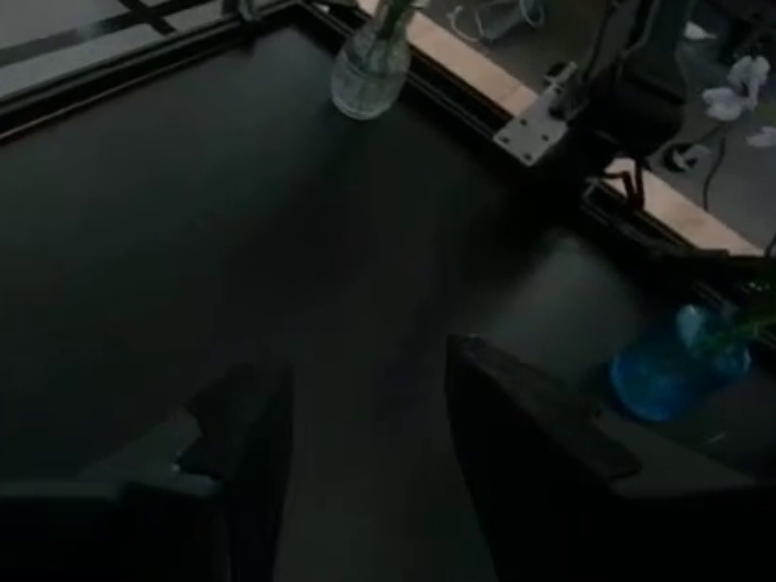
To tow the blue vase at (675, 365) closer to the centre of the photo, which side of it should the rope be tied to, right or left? left
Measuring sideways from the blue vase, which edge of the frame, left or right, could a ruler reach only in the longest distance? left
